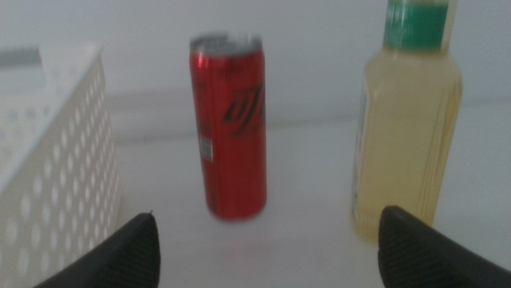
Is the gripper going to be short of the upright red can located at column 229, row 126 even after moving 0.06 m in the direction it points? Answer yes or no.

Yes.

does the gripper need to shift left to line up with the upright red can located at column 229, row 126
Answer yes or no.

Yes.

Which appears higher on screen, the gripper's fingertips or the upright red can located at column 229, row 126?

The upright red can located at column 229, row 126.

